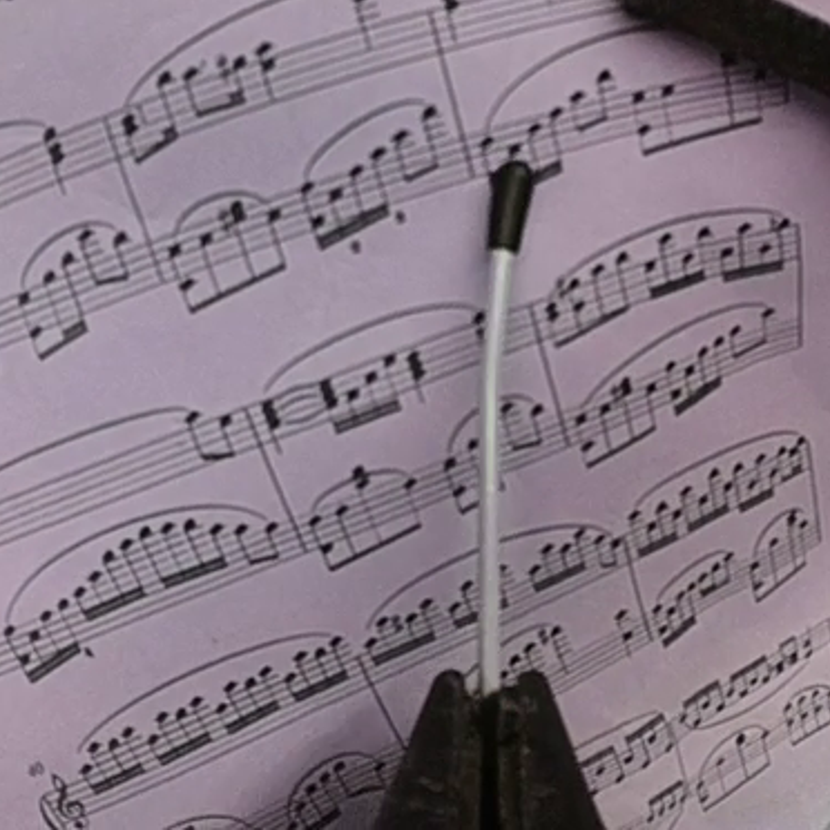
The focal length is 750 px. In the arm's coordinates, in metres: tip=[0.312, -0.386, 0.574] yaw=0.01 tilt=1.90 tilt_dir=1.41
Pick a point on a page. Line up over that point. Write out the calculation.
Page: pixel (152, 61)
Where the gripper would land: (489, 707)
Gap right in the picture ~ -0.001 m
Gap up in the picture ~ -0.006 m, ignoring height (the point only appears above the landing spot because of the viewpoint)
Picture right, in the arm's axes = (cos(yaw), sin(yaw)) = (cos(0.01), sin(0.01)) = (1.000, 0.010)
Picture up, in the arm's axes = (-sin(yaw), cos(yaw)) = (-0.010, 1.000)
Move = gap right * picture right + gap up * picture up = -0.001 * (1.000, 0.010) + (-0.006) * (-0.010, 1.000) = (-0.001, -0.006) m
Goal = tip + move = (0.312, -0.386) + (-0.001, -0.006) = (0.311, -0.392) m
Distance to move = sqrt((-0.001)**2 + (-0.006)**2) = 0.006 m
Lined up before the move (within 0.02 m)? 0.006 < 0.02, so yes
